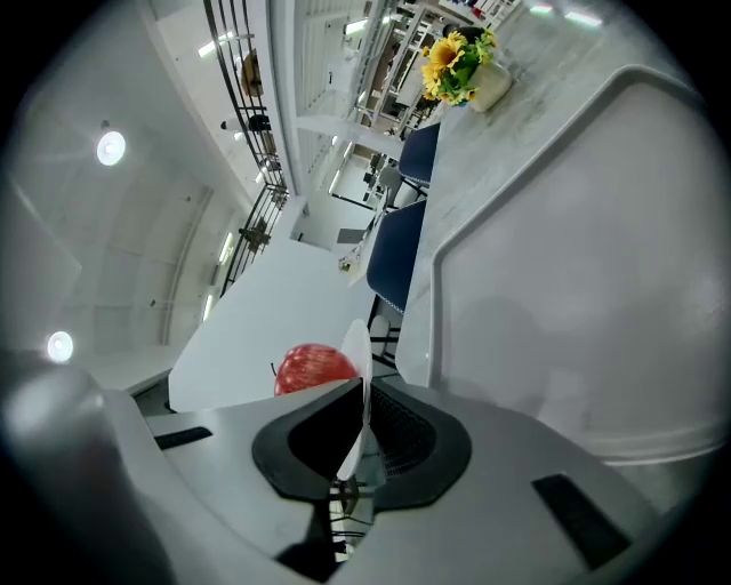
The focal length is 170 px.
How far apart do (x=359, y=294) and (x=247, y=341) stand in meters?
2.02

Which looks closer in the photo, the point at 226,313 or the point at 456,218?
the point at 456,218

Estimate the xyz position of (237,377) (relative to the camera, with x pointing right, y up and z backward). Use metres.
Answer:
(-2.152, -1.328, -2.328)

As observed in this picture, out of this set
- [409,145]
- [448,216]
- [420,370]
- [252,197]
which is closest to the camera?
[420,370]

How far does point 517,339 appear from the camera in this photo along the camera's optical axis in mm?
122

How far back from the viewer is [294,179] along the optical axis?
134.63 inches

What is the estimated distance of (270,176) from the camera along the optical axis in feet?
12.20

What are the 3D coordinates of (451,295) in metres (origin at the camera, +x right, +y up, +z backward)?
(0.122, 0.003, -0.234)

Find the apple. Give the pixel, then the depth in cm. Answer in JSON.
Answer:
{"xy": [314, 368], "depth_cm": 13.6}

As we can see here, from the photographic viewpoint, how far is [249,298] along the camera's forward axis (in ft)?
8.10

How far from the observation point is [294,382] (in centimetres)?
12.9

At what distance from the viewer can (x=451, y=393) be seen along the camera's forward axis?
0.581 ft

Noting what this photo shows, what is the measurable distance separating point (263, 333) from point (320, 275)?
4.317ft

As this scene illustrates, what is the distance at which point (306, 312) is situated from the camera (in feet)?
8.88

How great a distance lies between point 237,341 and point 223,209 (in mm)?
5502

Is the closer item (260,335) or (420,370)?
(420,370)

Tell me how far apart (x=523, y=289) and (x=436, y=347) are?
12.9 centimetres

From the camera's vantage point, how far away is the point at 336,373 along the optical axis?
13.8cm
